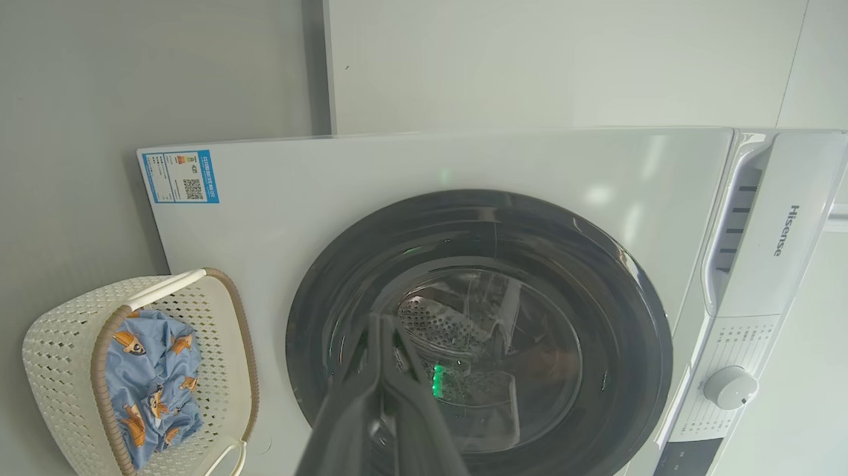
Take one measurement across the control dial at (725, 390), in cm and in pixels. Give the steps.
True size: about 5.3 cm
Opposite edges: (714, 403), (745, 370)
Size in the image = sqrt((745 - 714)^2 + (403 - 370)^2) = 45 px
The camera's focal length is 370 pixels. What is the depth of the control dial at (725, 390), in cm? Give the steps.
Distance = focal length * true size / size in the image = 370 * 5.3 / 45 = 43.6 cm
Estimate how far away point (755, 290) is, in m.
0.39
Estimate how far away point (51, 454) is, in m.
0.41
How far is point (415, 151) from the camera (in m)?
0.40
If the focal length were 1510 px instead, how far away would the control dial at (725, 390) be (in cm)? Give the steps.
Distance = focal length * true size / size in the image = 1510 * 5.3 / 45 = 177.8 cm
